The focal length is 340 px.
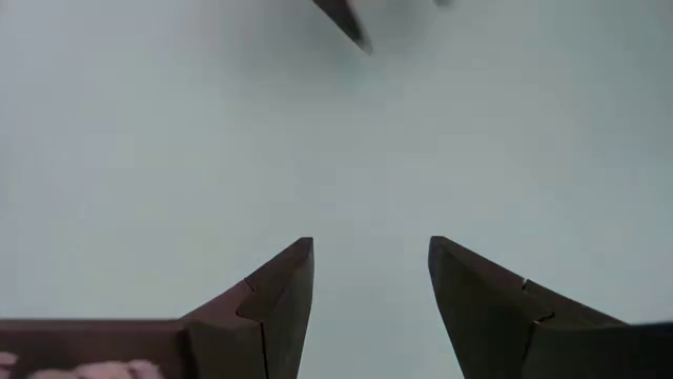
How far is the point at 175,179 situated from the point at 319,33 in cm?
14.2

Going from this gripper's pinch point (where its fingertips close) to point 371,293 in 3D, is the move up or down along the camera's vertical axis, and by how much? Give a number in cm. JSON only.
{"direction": "down", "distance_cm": 4.4}

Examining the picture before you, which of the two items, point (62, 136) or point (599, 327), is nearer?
point (599, 327)

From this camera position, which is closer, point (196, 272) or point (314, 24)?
point (196, 272)

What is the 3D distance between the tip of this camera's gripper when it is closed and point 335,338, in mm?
118

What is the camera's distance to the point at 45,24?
0.804 ft

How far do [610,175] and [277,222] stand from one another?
21.8 cm

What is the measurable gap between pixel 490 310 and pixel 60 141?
0.277 meters

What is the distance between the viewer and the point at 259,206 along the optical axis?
218 mm

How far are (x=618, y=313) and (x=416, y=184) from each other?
0.143 meters

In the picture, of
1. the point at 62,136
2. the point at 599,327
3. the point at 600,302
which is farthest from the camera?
the point at 62,136

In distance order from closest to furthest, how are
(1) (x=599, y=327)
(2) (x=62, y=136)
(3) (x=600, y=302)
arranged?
(1) (x=599, y=327) < (3) (x=600, y=302) < (2) (x=62, y=136)

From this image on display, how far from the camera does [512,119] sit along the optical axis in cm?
22.6

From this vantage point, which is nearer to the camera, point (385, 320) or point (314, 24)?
point (385, 320)

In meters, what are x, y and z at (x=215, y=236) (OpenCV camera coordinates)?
(-0.078, 0.029, 0.215)

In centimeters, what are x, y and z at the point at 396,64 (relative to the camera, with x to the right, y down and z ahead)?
(4.1, -8.7, 23.5)

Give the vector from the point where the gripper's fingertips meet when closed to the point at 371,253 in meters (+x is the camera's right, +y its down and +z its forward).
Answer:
(0.010, 0.021, 0.103)

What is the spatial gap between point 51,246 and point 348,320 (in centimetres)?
19.5

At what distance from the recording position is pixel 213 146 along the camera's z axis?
0.741 ft

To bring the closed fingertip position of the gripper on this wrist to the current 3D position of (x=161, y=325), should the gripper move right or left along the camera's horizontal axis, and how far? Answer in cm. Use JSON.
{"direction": "left", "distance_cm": 2.9}

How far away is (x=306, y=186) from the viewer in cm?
22.0

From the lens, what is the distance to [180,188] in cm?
22.1

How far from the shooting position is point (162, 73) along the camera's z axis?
23.7 cm

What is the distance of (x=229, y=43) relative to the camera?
240 mm

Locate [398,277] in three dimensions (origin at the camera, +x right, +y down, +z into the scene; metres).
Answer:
(0.037, 0.054, 0.209)

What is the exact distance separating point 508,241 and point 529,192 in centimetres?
3.5

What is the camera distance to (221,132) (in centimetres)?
22.8
